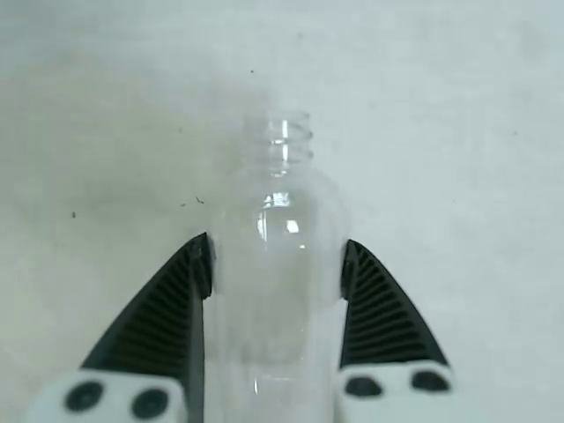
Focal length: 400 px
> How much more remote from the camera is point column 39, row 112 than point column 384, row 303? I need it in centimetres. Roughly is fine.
3 centimeters
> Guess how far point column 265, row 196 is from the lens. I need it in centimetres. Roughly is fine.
14 centimeters
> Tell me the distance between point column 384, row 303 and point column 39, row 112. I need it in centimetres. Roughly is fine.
12 centimeters
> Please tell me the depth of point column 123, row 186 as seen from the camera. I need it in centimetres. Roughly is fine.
14 centimeters
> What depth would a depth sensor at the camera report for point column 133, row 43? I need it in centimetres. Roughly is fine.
13 centimeters
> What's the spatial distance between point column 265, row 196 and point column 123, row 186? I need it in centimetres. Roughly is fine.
5 centimeters
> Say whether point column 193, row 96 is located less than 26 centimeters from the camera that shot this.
yes
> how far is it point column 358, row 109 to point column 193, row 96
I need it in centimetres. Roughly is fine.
6 centimeters
